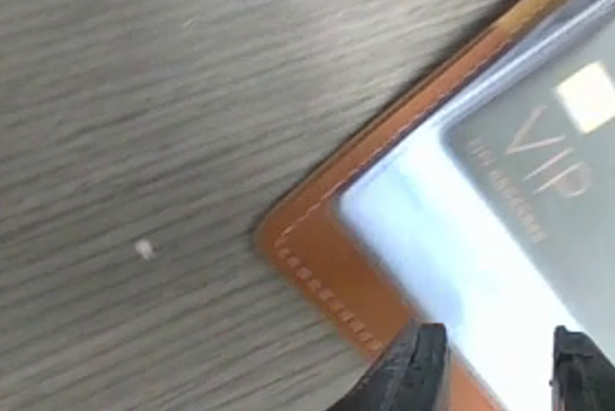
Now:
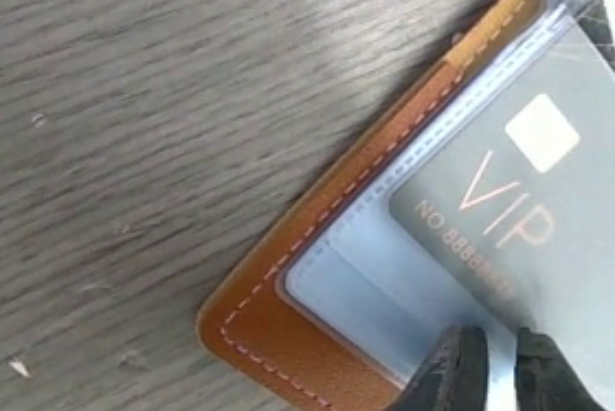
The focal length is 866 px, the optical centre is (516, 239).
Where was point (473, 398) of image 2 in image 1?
on the gripper
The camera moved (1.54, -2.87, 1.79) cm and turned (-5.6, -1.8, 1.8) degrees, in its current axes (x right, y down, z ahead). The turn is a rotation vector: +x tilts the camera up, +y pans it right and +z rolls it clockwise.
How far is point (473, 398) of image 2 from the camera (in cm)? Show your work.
Same point in image 1: it moves with the camera, so can't triangulate
Depth ≈ 10.9 cm
